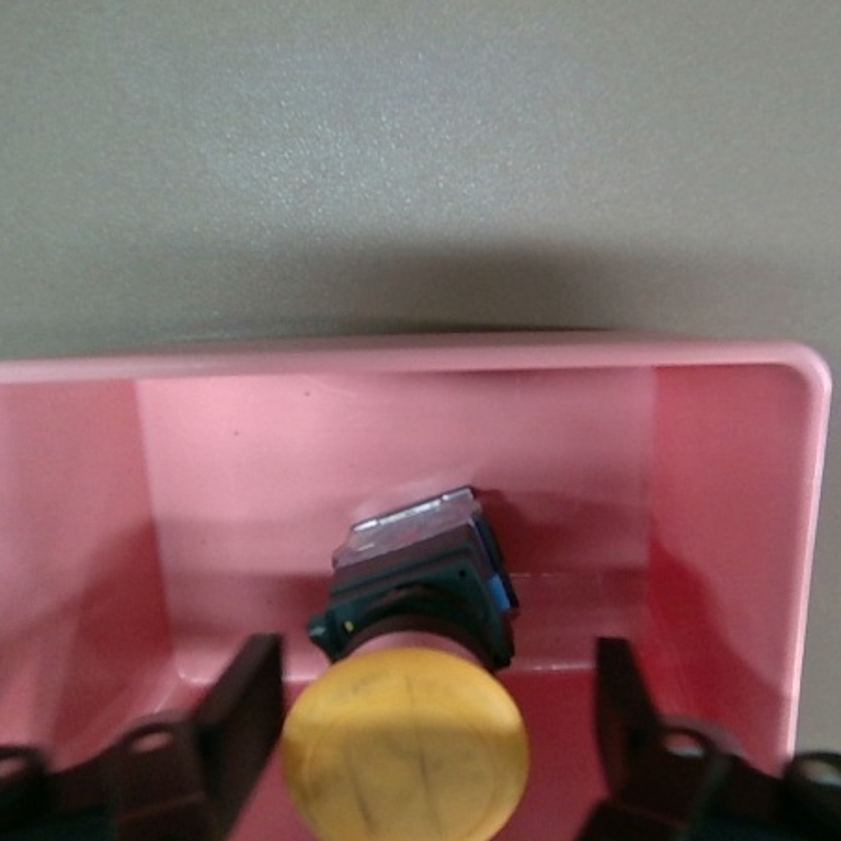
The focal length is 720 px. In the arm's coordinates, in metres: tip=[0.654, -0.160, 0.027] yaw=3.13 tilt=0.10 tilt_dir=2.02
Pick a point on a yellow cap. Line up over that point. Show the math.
Yellow cap: pixel (402, 745)
Spot straight below the gripper: (445, 613)
Gap right in the image ~ -0.005 m
Gap up in the image ~ 0.021 m, ignoring height (the point only appears below the landing spot because of the viewpoint)
Image right, in the arm's axes = (cos(yaw), sin(yaw)) = (cos(3.13), sin(3.13)) = (-1.000, 0.012)
Image up, in the arm's axes = (-sin(yaw), cos(yaw)) = (-0.012, -1.000)
Move = gap right * image right + gap up * image up = -0.005 * (-1.000, 0.012) + 0.021 * (-0.012, -1.000) = (0.005, -0.021) m
New position = tip + move = (0.654, -0.160) + (0.005, -0.021) = (0.659, -0.181) m
Length of the move = sqrt(0.005**2 + (-0.021)**2) = 0.022 m
Lined up before the move (within 0.02 m)? 0.022 >= 0.02, so no
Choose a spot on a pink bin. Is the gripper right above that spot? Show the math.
Pink bin: pixel (105, 518)
Spot straight below the gripper: (445, 613)
Gap right in the image ~ -0.073 m
Gap up in the image ~ 0.038 m
Image right, in the arm's axes = (cos(yaw), sin(yaw)) = (cos(3.13), sin(3.13)) = (-1.000, 0.012)
Image up, in the arm's axes = (-sin(yaw), cos(yaw)) = (-0.012, -1.000)
Move = gap right * image right + gap up * image up = -0.073 * (-1.000, 0.012) + 0.038 * (-0.012, -1.000) = (0.073, -0.039) m
New position = tip + move = (0.654, -0.160) + (0.073, -0.039) = (0.727, -0.199) m
Length of the move = sqrt(0.073**2 + (-0.039)**2) = 0.083 m
Lined up (within 0.02 m)? 0.083 >= 0.02, so no
